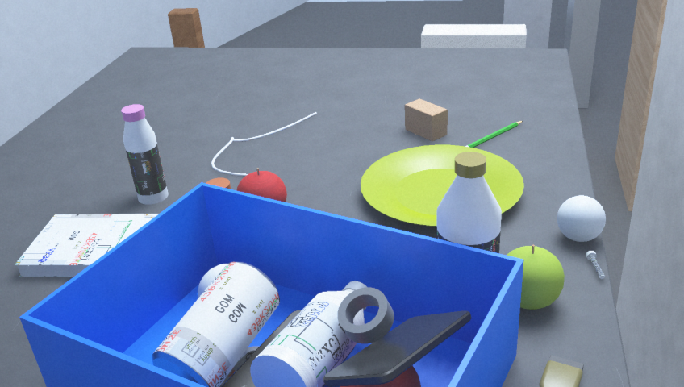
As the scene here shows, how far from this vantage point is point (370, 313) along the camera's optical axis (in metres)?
0.783

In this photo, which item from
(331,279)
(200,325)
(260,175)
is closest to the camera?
(200,325)

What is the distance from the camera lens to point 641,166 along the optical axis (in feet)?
5.088

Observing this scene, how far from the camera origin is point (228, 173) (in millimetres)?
1086

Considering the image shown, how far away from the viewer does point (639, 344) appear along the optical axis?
4.890 ft

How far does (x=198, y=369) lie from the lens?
614mm

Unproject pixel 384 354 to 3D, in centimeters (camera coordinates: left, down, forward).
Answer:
(-3.5, 13.3, 58.5)

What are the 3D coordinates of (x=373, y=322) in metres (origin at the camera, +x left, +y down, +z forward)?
(-0.028, 0.113, 0.619)

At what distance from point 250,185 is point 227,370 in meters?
0.341

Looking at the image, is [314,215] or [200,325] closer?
[200,325]

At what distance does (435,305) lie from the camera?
731mm

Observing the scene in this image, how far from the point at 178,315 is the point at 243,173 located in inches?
13.14

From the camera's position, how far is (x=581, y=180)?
1.003m

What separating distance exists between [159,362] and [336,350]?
0.159m

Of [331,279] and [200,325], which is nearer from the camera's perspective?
[200,325]

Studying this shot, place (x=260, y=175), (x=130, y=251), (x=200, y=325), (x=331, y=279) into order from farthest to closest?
(x=260, y=175)
(x=331, y=279)
(x=130, y=251)
(x=200, y=325)

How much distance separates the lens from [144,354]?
0.751 meters

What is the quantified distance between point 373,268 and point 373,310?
0.060 metres

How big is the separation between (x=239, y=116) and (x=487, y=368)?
78.8cm

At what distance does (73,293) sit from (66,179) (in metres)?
0.483

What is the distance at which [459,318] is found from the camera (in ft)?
2.053

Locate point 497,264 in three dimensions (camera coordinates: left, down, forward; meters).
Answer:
(-0.146, 0.066, 0.667)
